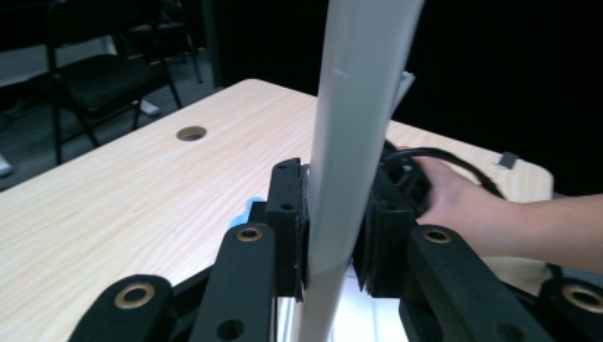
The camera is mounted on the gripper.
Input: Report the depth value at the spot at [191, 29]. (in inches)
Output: 86.8 inches.
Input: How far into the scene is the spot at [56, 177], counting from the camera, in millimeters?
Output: 432 millimeters.
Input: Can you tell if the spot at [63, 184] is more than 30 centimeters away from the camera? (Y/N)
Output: Y.
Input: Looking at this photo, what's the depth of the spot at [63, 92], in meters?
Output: 1.026 meters.
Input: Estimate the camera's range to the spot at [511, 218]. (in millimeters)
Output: 257 millimeters.
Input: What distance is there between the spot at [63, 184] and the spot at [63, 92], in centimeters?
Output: 80.9 centimeters.
